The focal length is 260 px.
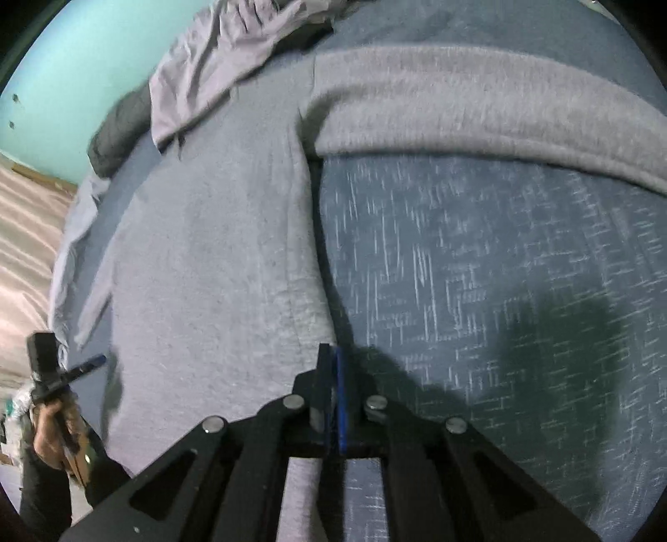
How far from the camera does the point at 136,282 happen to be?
1.020ft

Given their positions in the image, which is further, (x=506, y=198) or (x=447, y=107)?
(x=447, y=107)

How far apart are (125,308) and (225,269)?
28.5 centimetres

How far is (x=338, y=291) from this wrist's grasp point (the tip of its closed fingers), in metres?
0.039

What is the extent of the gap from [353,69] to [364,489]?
37.5cm

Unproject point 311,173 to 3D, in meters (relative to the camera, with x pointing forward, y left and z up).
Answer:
(0.193, 0.017, 0.092)

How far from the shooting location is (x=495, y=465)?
0.045m

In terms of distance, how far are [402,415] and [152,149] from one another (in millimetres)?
866

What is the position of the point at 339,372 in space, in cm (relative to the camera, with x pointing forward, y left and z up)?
(9.9, -0.3, -3.5)

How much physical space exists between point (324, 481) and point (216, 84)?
0.614 m

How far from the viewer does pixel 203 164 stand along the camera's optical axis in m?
0.283

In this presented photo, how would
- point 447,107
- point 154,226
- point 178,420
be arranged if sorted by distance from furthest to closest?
point 154,226 > point 178,420 > point 447,107

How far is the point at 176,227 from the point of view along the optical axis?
0.268m

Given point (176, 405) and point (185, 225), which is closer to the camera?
point (176, 405)

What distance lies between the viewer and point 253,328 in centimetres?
16.3

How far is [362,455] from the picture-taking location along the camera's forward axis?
0.066m

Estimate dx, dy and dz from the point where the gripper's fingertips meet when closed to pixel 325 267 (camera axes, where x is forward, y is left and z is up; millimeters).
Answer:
(32, 6, 49)

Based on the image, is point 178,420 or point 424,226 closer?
point 424,226

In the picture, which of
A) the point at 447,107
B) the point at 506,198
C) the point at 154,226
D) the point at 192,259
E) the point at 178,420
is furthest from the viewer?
the point at 154,226

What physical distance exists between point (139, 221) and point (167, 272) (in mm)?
213

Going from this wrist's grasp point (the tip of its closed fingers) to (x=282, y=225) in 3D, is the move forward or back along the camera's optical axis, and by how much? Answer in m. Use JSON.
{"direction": "forward", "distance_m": 0.040}

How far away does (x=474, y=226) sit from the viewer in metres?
0.119

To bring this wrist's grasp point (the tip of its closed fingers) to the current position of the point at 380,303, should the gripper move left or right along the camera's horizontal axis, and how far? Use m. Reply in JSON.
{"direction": "right", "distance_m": 0.024}

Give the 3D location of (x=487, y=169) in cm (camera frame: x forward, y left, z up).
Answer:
(12.3, -9.4, 7.1)

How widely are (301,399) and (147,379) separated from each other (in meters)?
0.277

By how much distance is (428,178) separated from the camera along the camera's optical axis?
14.2 centimetres

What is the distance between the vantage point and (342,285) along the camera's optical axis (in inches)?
5.90
